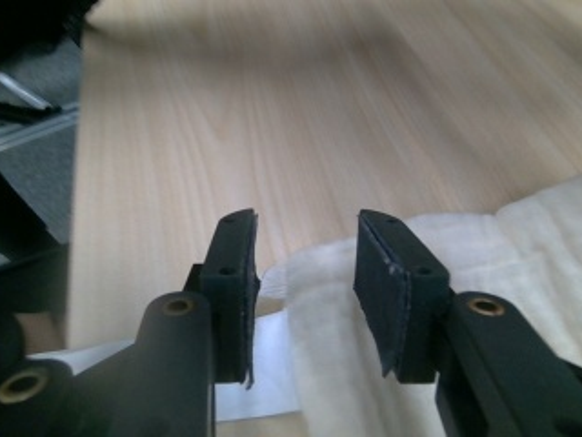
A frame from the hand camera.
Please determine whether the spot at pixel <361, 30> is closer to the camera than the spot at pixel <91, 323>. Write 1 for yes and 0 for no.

0

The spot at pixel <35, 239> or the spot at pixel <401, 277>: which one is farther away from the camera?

The spot at pixel <35, 239>

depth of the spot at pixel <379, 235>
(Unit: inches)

3.4 inches

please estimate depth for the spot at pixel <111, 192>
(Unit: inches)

6.6 inches

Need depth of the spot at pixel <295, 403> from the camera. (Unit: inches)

4.6 inches

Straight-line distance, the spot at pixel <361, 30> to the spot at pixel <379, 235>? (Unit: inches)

5.7 inches

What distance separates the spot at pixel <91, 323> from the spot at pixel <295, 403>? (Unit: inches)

3.1 inches

